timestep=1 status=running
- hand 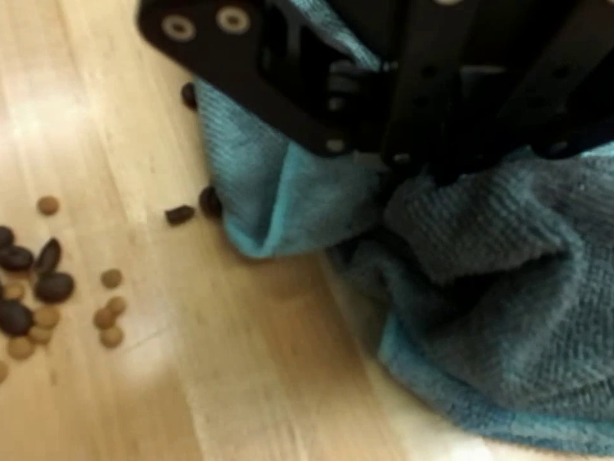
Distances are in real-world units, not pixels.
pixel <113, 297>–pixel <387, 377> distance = 11.2 cm
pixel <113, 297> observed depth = 18.3 cm
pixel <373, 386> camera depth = 18.6 cm
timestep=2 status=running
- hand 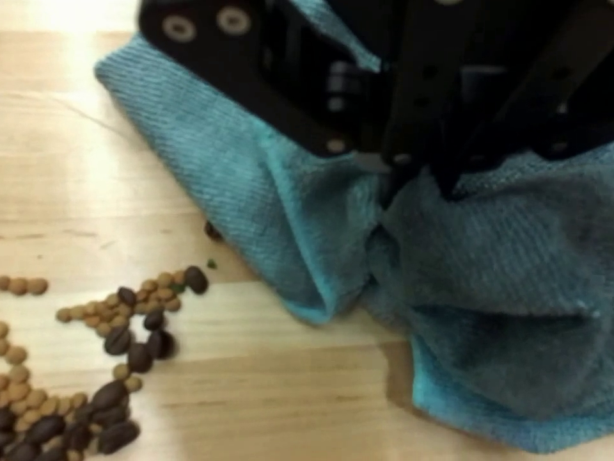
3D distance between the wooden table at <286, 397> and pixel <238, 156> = 11.0 cm
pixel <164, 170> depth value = 22.8 cm
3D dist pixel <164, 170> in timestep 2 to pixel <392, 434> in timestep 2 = 16.4 cm
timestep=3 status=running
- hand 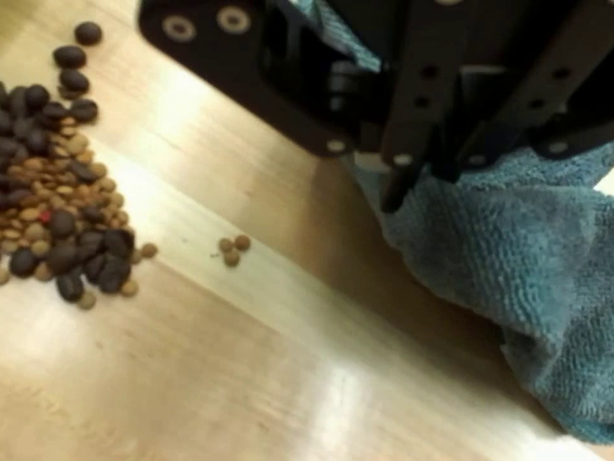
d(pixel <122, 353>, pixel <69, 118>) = 10.0 cm
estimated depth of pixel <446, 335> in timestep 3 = 21.8 cm
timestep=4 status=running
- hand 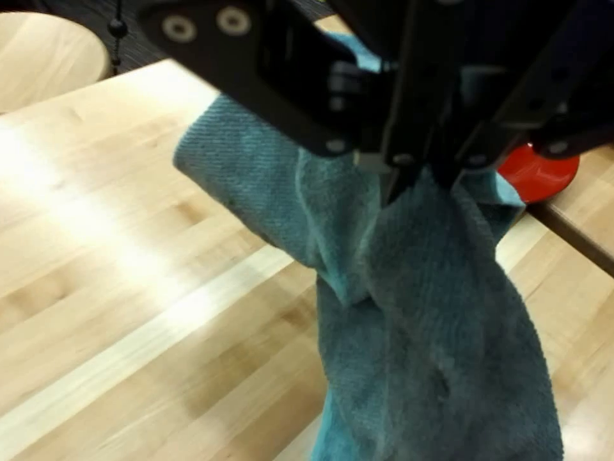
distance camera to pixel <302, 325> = 31.3 cm
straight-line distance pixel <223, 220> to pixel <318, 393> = 14.4 cm
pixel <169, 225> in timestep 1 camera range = 19.9 cm
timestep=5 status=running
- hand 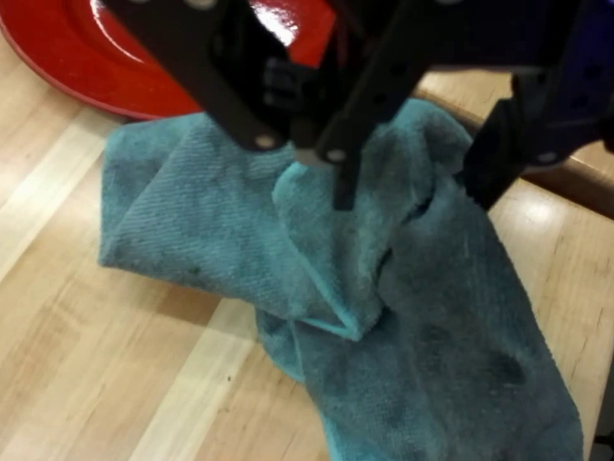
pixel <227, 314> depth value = 22.8 cm
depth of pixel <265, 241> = 17.8 cm
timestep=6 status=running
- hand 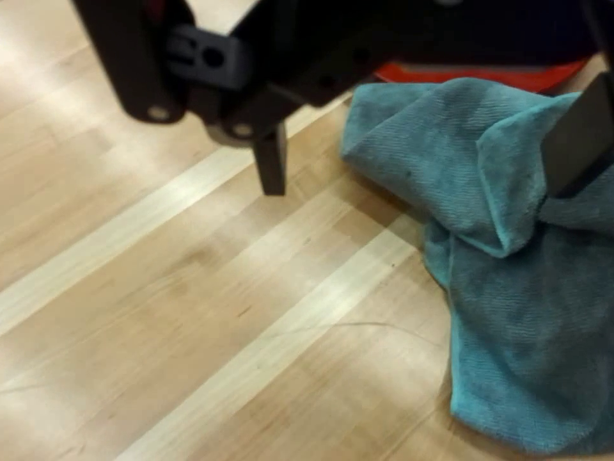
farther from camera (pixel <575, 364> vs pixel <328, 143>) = pixel <328, 143>
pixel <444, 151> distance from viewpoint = 22.5 cm
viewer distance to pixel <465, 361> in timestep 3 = 21.6 cm
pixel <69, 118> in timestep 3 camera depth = 19.9 cm
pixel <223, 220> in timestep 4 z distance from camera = 35.3 cm
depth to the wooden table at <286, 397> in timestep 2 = 21.2 cm
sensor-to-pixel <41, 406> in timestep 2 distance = 19.7 cm
